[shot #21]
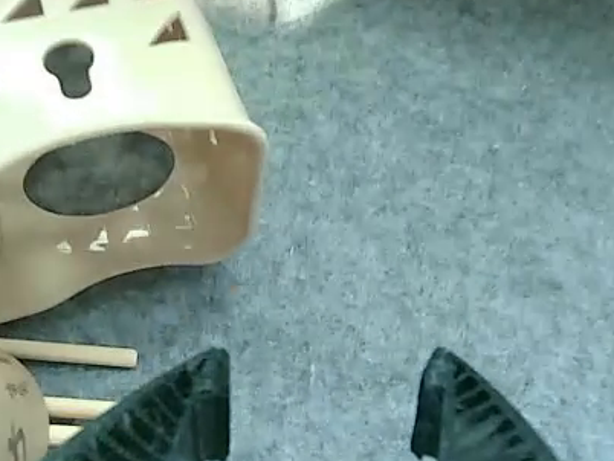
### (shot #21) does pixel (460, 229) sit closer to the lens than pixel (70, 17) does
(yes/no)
No

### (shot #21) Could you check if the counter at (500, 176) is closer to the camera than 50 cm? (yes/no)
Yes

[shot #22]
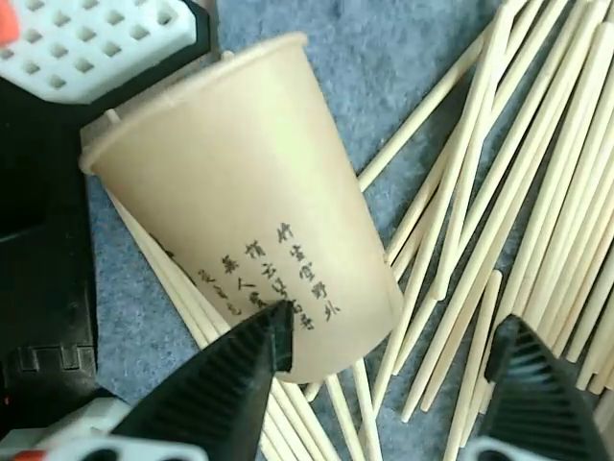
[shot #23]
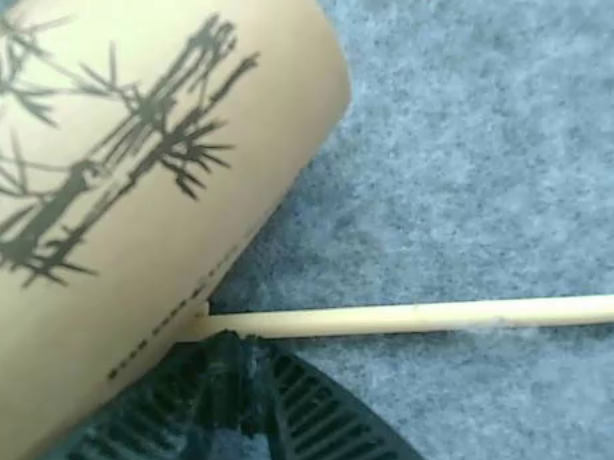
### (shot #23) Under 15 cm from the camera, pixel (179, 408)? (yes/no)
Yes

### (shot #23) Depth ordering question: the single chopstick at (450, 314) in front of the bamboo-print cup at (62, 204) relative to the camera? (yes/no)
No

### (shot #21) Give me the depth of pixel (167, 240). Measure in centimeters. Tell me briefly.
About 21 cm.

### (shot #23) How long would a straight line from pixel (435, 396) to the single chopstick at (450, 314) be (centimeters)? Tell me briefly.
Approximately 2 cm.

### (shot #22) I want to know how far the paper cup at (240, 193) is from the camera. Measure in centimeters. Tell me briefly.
That's 11 cm.

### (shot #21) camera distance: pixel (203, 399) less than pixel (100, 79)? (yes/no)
Yes

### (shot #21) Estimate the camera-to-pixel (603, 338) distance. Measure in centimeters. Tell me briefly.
23 cm from the camera.

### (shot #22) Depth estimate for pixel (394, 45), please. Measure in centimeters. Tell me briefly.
Close to 16 cm.

